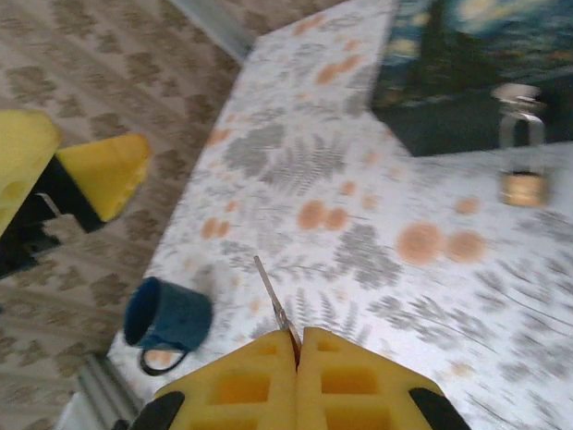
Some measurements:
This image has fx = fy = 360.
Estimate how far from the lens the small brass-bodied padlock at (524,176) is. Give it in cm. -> 27.0 centimeters
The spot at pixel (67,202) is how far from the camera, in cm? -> 24.5 centimeters
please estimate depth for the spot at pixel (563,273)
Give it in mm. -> 250 millimeters
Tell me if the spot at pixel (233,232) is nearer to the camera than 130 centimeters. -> yep
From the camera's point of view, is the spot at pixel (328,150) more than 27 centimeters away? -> yep
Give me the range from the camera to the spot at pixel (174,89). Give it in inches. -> 30.1 inches
